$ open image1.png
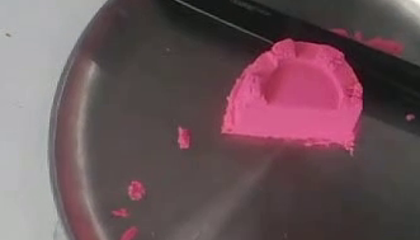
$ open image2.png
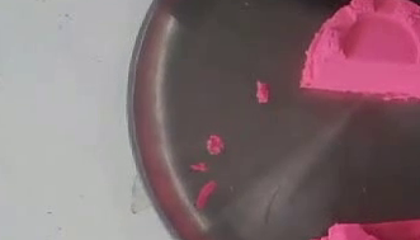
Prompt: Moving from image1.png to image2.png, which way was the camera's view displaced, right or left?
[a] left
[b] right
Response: [a]

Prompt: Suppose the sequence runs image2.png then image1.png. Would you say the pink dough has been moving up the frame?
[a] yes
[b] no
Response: [b]

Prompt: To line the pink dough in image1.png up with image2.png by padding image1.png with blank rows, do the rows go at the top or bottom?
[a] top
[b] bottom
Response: [b]

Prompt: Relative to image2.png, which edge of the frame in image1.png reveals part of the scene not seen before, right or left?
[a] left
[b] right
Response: [b]

